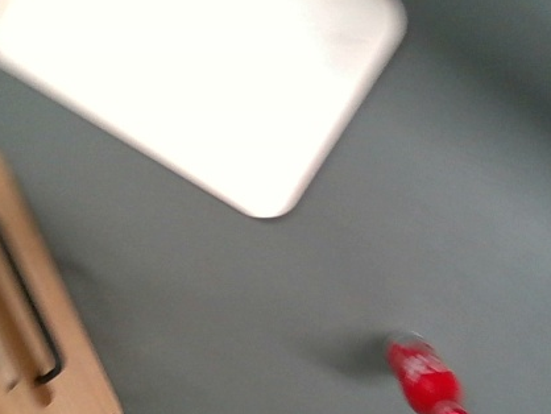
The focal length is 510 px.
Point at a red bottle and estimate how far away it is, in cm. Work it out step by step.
Location: (431, 388)
Opposite edges: (408, 402), (456, 378)
Size in the image = sqrt((456 - 408)**2 + (402 - 378)**2) = 54 px
Actual size ~ 5.0 cm
Depth = focal length * actual size / size in the image = 510 * 5.0 / 54 = 47.2 cm
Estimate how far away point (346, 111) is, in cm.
55.2
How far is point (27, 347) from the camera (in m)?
0.492
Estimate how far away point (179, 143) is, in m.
0.563
